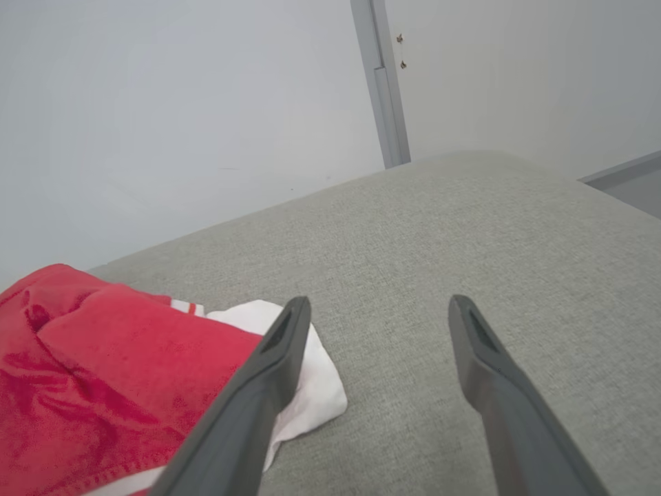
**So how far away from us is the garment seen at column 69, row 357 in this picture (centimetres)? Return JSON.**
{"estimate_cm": 15.9}

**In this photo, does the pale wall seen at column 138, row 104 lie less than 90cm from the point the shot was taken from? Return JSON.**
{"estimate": true}

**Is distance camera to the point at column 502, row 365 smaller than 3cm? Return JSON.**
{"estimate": false}

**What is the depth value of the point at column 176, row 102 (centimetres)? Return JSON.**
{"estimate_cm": 48.5}

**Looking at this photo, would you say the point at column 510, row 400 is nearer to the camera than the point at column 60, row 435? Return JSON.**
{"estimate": true}

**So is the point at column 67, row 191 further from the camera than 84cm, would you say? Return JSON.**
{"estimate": false}

